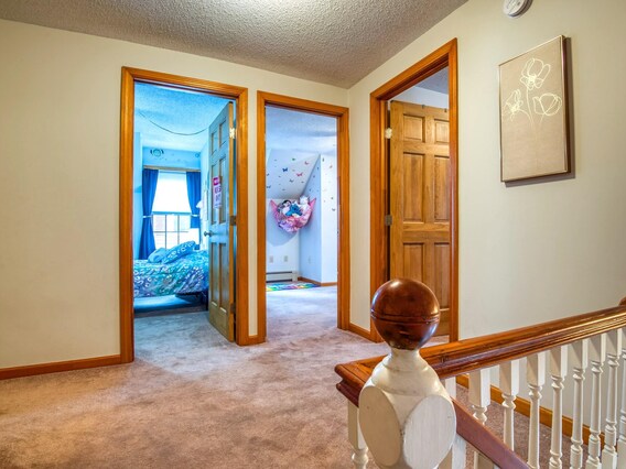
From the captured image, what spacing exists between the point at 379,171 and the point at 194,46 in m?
1.69

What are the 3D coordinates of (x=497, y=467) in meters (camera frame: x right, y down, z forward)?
(0.32, 0.40, 0.62)

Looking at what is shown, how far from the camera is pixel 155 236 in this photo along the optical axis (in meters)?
6.28

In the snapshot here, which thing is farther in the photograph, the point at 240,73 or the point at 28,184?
the point at 240,73

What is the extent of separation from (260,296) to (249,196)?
83cm

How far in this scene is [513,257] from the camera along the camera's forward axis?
6.00ft

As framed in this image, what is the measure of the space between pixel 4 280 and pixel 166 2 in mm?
1978

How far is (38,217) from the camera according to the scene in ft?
7.60

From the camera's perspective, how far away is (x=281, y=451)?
1459mm

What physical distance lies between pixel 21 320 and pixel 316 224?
15.5ft

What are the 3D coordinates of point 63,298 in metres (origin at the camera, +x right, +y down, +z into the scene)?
(-1.66, 0.43, 2.37)

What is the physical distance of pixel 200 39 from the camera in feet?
8.15

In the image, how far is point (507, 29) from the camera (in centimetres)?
184

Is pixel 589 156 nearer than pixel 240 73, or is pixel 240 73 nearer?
pixel 589 156

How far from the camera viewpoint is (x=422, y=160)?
10.3 ft

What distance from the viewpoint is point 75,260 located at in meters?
2.40

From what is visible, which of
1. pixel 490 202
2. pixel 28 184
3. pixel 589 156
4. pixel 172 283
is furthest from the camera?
pixel 172 283

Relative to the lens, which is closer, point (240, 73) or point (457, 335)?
point (457, 335)

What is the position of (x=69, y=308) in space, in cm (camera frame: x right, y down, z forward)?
(-162, 50, 238)

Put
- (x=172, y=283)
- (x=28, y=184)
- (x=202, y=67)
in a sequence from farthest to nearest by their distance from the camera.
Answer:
(x=172, y=283) > (x=202, y=67) > (x=28, y=184)

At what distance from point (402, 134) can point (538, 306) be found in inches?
71.8

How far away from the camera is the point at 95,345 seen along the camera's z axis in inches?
96.0

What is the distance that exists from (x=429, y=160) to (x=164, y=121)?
333 centimetres
